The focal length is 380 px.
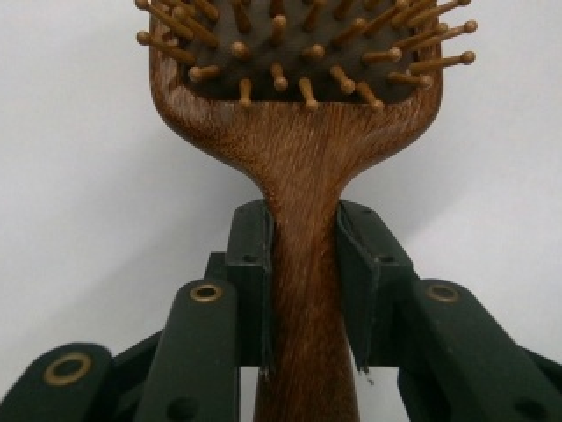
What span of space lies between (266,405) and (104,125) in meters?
0.166

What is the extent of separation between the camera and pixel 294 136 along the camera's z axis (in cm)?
8.5

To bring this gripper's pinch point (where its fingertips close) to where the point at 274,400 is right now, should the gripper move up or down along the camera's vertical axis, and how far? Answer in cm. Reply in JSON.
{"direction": "down", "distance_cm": 3.2}

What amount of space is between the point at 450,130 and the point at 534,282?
3.02 inches

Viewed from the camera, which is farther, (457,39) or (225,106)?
(457,39)

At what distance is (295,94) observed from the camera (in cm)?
8.6

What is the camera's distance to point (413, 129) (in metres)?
0.091

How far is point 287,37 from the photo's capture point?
8.6 cm

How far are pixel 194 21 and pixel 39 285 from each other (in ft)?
0.425

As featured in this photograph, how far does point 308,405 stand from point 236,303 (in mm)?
29

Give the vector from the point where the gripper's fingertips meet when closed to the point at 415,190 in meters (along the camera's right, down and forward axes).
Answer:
(0.054, -0.016, 0.057)

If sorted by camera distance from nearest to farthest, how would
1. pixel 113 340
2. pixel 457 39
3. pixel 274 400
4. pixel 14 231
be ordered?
pixel 274 400 < pixel 113 340 < pixel 14 231 < pixel 457 39

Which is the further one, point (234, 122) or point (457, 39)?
point (457, 39)

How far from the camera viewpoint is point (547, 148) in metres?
0.180

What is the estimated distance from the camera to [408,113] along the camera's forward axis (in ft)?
0.295

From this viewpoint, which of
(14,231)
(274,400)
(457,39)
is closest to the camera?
(274,400)

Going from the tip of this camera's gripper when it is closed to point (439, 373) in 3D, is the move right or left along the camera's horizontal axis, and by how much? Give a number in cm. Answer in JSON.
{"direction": "right", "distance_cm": 1.9}

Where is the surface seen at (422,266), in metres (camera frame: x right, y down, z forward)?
(0.056, 0.022, 0.154)

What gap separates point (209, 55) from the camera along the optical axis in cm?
8.4

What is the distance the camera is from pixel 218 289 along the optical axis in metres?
0.068

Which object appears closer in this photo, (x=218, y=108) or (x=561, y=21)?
(x=218, y=108)

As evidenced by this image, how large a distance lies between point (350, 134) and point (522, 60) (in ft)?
0.578

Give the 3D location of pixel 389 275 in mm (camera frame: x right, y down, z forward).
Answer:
(20, 12, 71)

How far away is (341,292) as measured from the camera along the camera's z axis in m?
0.086

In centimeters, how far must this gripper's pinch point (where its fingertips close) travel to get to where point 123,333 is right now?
8.1

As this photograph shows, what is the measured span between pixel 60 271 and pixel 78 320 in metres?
0.024

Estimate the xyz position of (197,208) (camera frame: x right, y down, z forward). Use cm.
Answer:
(-3.7, -0.1, 16.8)
